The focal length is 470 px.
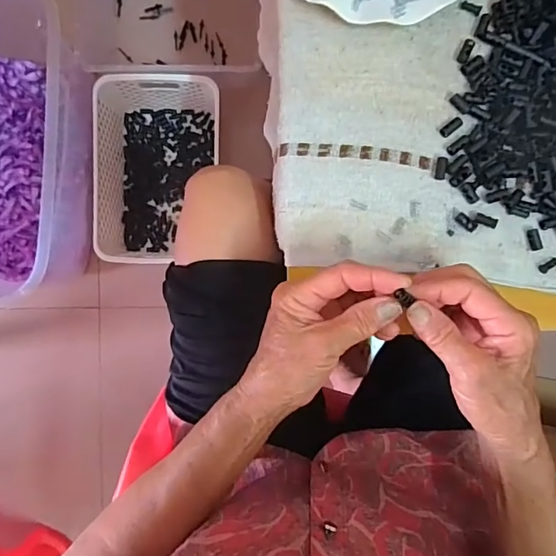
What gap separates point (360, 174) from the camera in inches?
15.74

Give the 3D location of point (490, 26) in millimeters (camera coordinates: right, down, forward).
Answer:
(181, -214, 398)

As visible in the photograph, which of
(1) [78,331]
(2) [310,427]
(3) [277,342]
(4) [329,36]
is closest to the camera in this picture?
(3) [277,342]

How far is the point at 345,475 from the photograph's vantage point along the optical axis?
0.416 metres

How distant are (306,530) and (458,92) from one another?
1.212ft

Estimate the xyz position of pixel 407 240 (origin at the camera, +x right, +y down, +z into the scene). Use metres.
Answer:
(0.111, -0.032, 0.400)

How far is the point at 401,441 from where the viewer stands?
443 millimetres

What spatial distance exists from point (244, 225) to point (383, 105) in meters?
0.161

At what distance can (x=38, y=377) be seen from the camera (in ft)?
2.967

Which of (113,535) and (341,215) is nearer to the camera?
(113,535)

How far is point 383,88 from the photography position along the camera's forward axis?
1.314ft

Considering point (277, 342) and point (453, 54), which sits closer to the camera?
point (277, 342)

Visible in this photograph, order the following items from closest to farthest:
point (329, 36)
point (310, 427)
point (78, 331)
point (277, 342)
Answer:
point (277, 342)
point (329, 36)
point (310, 427)
point (78, 331)

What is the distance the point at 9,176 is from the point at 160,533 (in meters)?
0.669

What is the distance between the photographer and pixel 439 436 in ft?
1.570

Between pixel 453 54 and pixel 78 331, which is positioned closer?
pixel 453 54

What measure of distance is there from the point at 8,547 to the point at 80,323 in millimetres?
429

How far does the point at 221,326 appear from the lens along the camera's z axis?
1.487ft

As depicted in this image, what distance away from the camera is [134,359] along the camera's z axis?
0.936 metres

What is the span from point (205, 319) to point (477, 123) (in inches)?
11.84

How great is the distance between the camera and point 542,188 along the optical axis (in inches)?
15.41

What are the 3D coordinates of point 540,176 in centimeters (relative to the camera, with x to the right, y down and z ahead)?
(22.0, -8.5, 39.0)

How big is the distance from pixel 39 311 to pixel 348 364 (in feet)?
1.968
